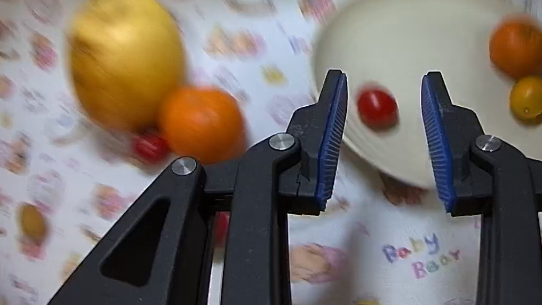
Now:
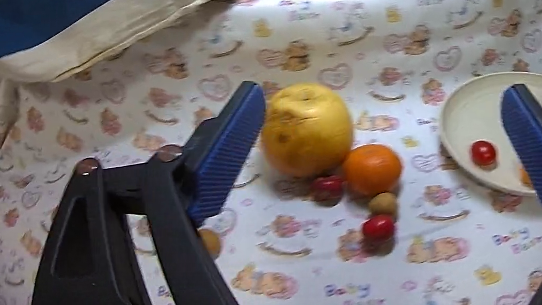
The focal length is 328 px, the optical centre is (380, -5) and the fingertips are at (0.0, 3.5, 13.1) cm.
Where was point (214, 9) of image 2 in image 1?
out of view
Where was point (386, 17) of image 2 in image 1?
out of view
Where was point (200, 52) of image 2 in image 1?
out of view
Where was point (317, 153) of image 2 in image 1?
[121, 102]
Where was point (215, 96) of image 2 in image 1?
[42, 17]
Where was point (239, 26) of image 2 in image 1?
out of view
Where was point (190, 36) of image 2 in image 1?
out of view
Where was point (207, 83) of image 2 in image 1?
out of view
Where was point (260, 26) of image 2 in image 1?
out of view
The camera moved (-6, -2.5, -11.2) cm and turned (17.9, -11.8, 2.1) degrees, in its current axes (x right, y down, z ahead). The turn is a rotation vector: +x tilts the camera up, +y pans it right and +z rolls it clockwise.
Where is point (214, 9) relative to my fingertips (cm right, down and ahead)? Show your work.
In image 1: out of view, so can't triangulate
Depth ~ 28.8 cm
Right of the camera ~ -16.1 cm
Down from the camera ~ 1.4 cm
Offset = (right, down, depth) - fingertips = (-16.1, 1.4, 28.8) - (0.0, 3.5, 13.1) = (-16.1, -2.1, 15.7) cm
Between the fingers? no
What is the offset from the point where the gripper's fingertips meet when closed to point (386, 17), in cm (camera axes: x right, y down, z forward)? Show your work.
In image 1: out of view, so can't triangulate
Depth ~ 33.6 cm
Right of the camera = (x - centre x) * depth / focal length = (386 - 380) * 33.6 / 328 = 0.6 cm
Down from the camera = (y - centre y) * depth / focal length = (17 - (-5)) * 33.6 / 328 = 2.3 cm
Offset = (right, down, depth) - fingertips = (0.6, 2.3, 33.6) - (0.0, 3.5, 13.1) = (0.6, -1.2, 20.5) cm
Between the fingers? no
